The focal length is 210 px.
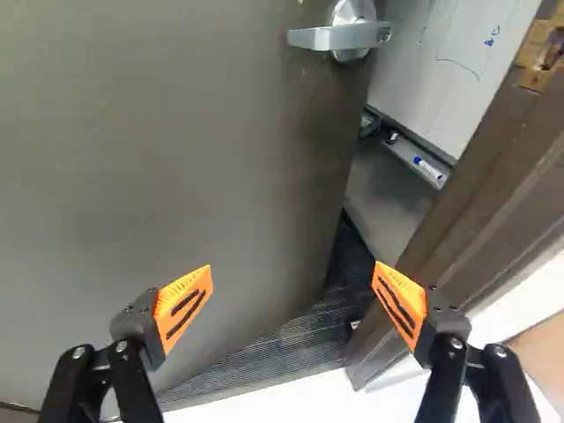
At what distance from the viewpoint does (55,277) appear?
31.5 cm

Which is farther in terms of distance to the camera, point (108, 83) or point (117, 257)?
point (117, 257)

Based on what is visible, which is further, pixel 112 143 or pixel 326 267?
pixel 326 267

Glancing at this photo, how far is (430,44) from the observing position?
611 millimetres

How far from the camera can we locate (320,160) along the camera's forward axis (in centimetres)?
46.3

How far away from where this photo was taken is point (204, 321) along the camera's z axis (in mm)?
610

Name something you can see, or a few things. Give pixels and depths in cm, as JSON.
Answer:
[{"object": "lever handle", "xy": [322, 37], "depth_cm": 25.0}]

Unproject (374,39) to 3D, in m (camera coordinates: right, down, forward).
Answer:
(0.113, -0.241, 0.272)

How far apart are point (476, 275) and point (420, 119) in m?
0.620

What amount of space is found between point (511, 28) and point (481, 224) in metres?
0.508

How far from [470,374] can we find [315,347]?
0.933 metres

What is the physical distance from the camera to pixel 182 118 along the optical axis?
0.281 meters

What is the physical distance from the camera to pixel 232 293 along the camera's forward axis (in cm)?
59.6

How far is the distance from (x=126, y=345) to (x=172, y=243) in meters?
0.327

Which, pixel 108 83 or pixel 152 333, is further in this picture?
pixel 108 83

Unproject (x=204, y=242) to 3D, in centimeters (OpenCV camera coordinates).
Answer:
(-17.3, 4.5, 43.2)

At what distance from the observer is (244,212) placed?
0.438 metres

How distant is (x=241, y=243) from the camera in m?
0.492
